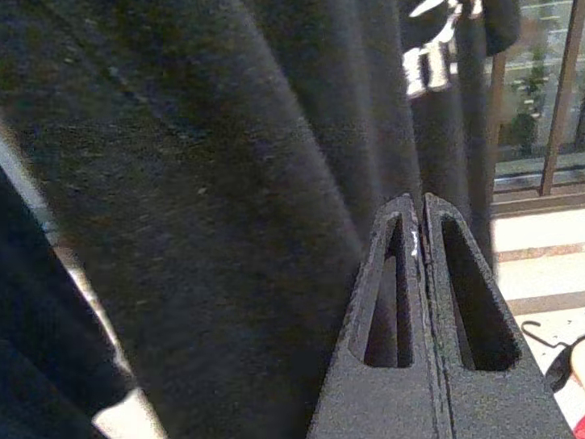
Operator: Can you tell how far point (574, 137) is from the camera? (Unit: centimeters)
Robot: Its depth is about 101.8 centimeters.
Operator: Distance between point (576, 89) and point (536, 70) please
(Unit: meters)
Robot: Roughly 0.101 meters in a straight line.
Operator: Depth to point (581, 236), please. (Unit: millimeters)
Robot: 1034 millimeters or so.
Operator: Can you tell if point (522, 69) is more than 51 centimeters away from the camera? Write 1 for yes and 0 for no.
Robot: 1
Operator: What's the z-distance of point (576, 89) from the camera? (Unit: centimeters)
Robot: Depth: 93.6 centimeters.
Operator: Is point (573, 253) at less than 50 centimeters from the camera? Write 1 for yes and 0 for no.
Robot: 0
